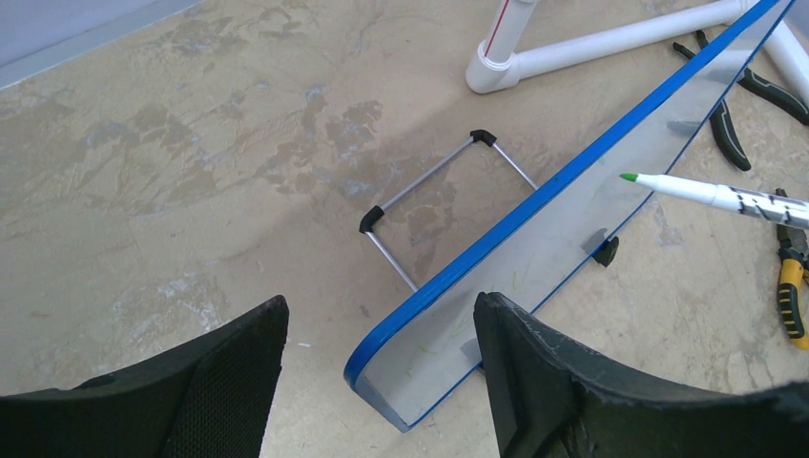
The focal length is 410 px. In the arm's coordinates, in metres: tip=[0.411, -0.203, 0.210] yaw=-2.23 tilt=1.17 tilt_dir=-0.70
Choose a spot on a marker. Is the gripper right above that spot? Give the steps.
Marker: at (782, 210)
Going straight down, the gripper lands at: (372, 339)
Gap right in the image ≈ 0.150 m
Gap up in the image ≈ 0.034 m
Image right, in the arm's axes = (cos(yaw), sin(yaw)) = (cos(-2.23), sin(-2.23)) = (-0.612, -0.790)
Image up, in the arm's axes = (-sin(yaw), cos(yaw)) = (0.790, -0.612)
Move = gap right × image right + gap up × image up = 0.150 × (-0.612, -0.790) + 0.034 × (0.790, -0.612) = (-0.065, -0.139) m
Target = tip + move = (0.411, -0.203) + (-0.065, -0.139) = (0.346, -0.342) m
Distance to move = √((-0.065)² + (-0.139)²) = 0.153 m
Lined up (within 0.02 m)? 0.153 ≥ 0.02, so no
